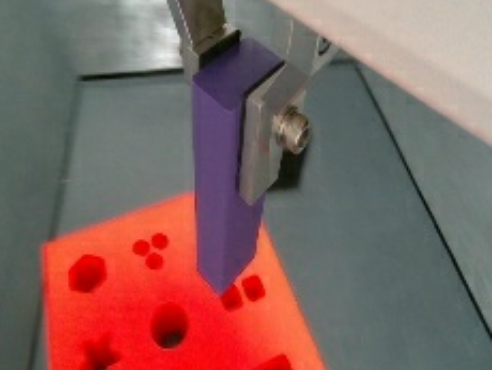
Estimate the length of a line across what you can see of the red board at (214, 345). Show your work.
Physical size ≈ 23.7 cm
Edges: (50, 354), (313, 340)
Size in pixels = sqrt((313 - 50)^2 + (354 - 340)^2) = 263 px
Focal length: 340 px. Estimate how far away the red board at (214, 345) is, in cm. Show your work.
Depth = focal length * physical size / size in pixels = 340 * 23.7 / 263 = 30.6 cm
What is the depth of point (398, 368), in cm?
34.8
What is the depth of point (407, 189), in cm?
47.1
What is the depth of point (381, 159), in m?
0.50
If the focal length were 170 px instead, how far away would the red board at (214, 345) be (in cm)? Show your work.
Depth = focal length * physical size / size in pixels = 170 * 23.7 / 263 = 15.3 cm
